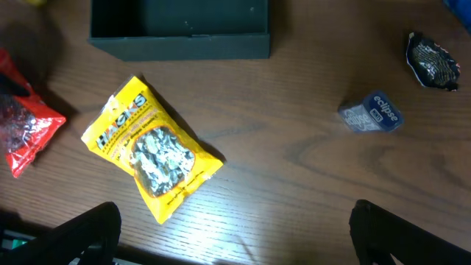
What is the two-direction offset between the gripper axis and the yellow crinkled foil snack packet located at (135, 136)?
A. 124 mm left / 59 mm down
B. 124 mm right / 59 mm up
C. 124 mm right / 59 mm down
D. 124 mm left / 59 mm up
A
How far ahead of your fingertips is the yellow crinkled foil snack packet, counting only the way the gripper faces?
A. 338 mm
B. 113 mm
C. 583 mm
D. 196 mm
D
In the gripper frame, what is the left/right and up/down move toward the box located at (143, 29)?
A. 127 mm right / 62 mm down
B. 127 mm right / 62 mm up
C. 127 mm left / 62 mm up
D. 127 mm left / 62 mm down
C
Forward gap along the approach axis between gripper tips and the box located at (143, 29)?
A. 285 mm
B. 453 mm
A
